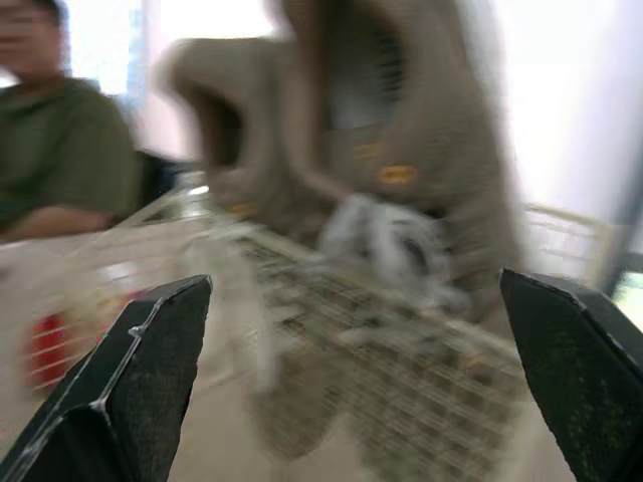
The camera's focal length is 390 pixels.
Judging by eye, the spot at pixel (x=556, y=317) is 0.076 meters from the camera.
In this image, the depth of the spot at pixel (x=65, y=108) is roughly 0.873 meters.
The distance from the camera to the spot at pixel (x=34, y=93) comes out to 0.884 meters.
Out of the spot at pixel (x=423, y=176) and the spot at pixel (x=559, y=358), closest to the camera is the spot at pixel (x=559, y=358).
